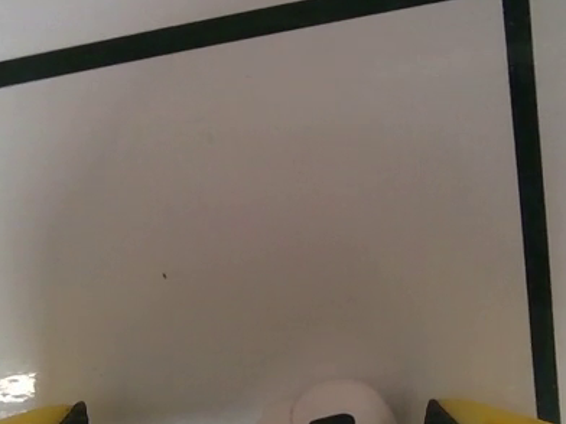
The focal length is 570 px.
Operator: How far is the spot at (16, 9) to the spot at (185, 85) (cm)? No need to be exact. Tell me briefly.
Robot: Straight line: 3 cm.
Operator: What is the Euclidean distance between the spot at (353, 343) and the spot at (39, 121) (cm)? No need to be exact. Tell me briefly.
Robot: Somewhere around 6 cm.
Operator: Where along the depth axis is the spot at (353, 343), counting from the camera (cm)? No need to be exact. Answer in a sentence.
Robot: It's 10 cm away.
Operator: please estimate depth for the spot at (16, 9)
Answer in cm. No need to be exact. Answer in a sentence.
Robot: The camera is 8 cm from the spot at (16, 9).
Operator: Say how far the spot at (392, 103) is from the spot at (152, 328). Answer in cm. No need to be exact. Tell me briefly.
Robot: Just about 5 cm.
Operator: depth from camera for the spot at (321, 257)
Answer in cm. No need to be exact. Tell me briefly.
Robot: Depth: 9 cm.
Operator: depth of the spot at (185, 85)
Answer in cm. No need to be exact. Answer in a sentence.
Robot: It's roughly 9 cm from the lens.
